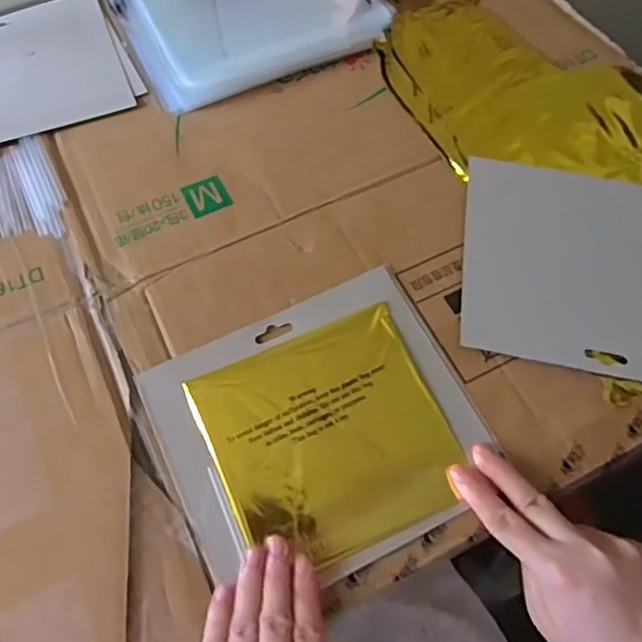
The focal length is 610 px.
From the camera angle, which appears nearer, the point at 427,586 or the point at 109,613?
the point at 109,613

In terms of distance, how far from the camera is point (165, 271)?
44.4 cm

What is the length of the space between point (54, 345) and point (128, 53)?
294 millimetres

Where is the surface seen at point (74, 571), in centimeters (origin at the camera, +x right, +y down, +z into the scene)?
(-14.9, 14.7, 36.8)

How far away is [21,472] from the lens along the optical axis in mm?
384

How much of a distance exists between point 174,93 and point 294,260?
0.633ft

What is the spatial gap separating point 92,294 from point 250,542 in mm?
202

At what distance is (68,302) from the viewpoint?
1.405 ft

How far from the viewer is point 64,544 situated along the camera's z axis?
37.2cm

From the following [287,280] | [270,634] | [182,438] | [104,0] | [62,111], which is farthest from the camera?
[104,0]

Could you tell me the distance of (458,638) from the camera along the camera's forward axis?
0.502m

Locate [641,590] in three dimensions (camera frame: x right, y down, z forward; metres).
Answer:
(0.170, 0.142, 0.385)

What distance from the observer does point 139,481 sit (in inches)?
15.49

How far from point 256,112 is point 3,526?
14.57 inches

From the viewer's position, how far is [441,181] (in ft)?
1.631

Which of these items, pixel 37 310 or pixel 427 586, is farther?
pixel 427 586

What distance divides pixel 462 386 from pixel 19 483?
299mm

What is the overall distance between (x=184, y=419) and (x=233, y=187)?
0.190 metres

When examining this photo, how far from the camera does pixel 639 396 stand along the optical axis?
45.6 centimetres

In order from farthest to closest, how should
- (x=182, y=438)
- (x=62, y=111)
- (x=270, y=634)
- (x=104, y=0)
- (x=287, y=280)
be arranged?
(x=104, y=0)
(x=62, y=111)
(x=287, y=280)
(x=182, y=438)
(x=270, y=634)

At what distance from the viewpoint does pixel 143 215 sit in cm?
46.4

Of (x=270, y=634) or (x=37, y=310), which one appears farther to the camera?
(x=37, y=310)

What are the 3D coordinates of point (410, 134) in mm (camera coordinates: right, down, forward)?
(73, -162, 518)
